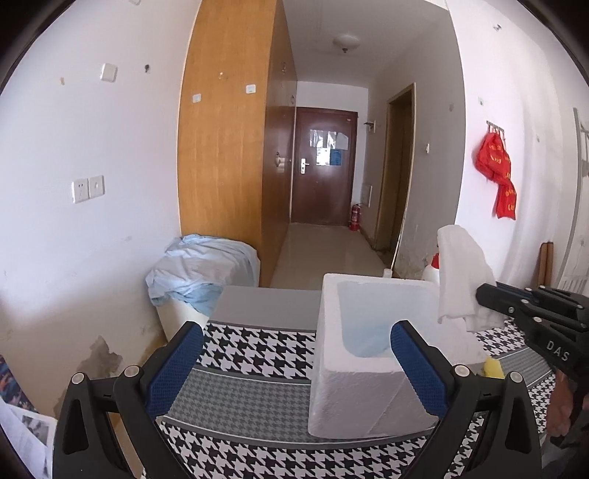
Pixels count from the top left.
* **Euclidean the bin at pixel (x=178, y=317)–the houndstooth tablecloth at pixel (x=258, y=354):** 94.9 cm
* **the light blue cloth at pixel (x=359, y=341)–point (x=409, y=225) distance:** 195.3 cm
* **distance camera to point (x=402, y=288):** 30.3 cm
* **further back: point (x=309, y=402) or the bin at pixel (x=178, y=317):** The bin at pixel (x=178, y=317)
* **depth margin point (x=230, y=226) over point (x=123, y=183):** 62.1 cm
